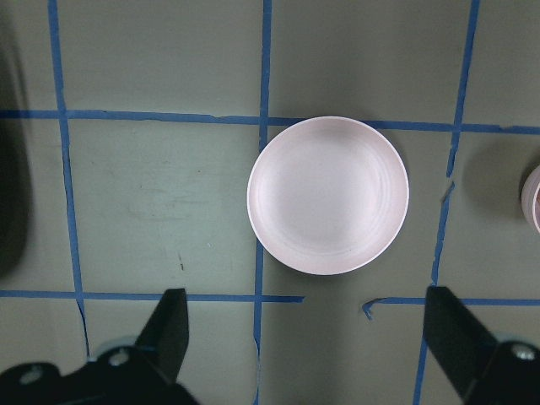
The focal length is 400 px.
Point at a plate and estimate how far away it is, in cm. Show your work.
Pixel: (329, 183)
Opposite edges: (247, 195), (408, 195)
Size in the image = 408 - 247 = 161 px
Actual size ≈ 19.2 cm
Depth = focal length · actual size / size in the image = 400 · 19.2 / 161 = 47.7 cm
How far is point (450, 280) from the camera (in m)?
0.534
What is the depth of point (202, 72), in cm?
45.5
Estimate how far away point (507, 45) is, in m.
0.459
